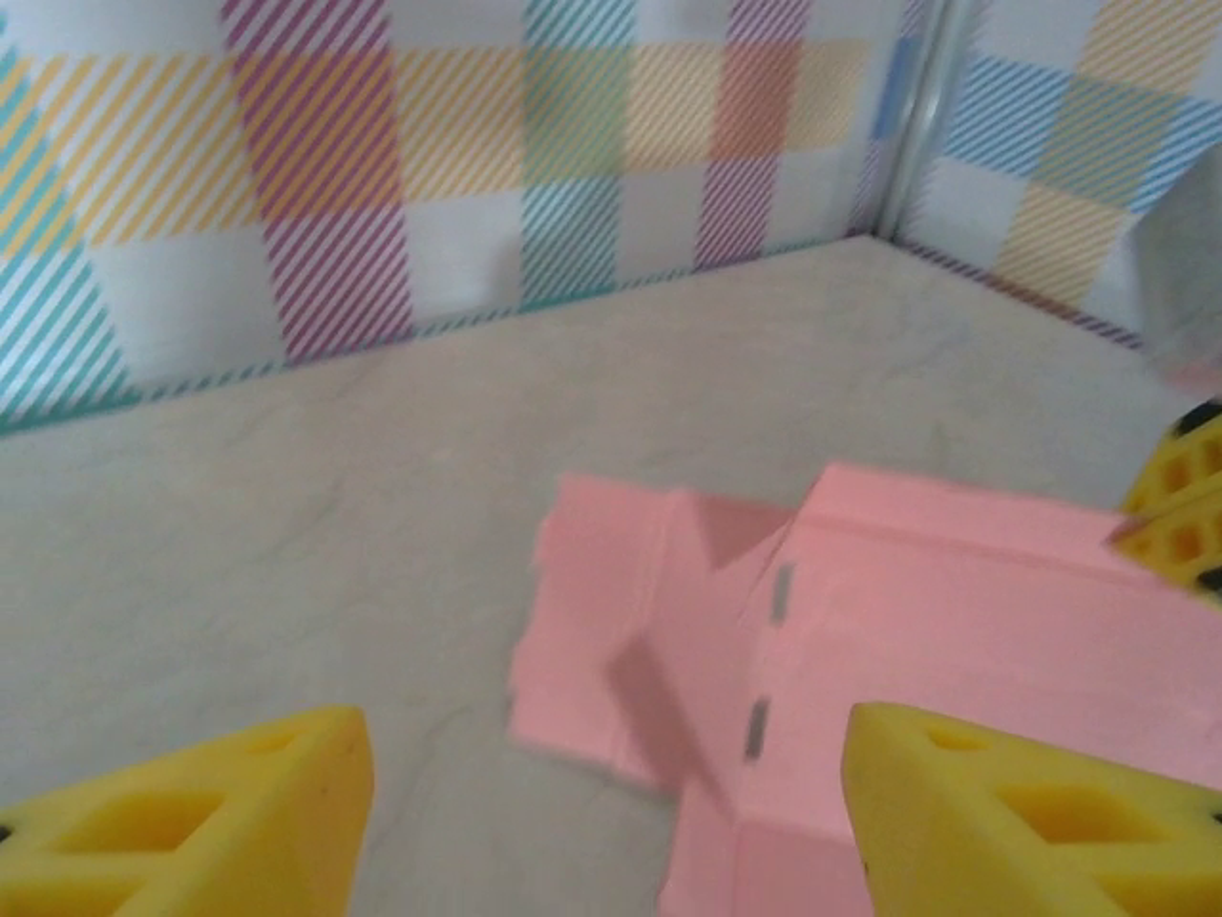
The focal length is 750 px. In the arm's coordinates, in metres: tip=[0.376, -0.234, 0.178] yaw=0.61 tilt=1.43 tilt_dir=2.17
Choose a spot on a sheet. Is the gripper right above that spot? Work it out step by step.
Sheet: pixel (955, 612)
Where the gripper would land: below the image
Gap right in the image ≈ 0.116 m
Gap up in the image ≈ 0.108 m
Image right, in the arm's axes = (cos(yaw), sin(yaw)) = (cos(0.61), sin(0.61)) = (0.820, 0.573)
Image up, in the arm's axes = (-sin(yaw), cos(yaw)) = (-0.573, 0.820)
Move = gap right × image right + gap up × image up = 0.116 × (0.820, 0.573) + 0.108 × (-0.573, 0.820) = (0.033, 0.155) m
Goal = tip + move = (0.376, -0.234) + (0.033, 0.155) = (0.409, -0.079) m
Length of the move = √(0.033² + 0.155²) = 0.158 m
Lined up (within 0.02 m)? 0.158 ≥ 0.02, so no
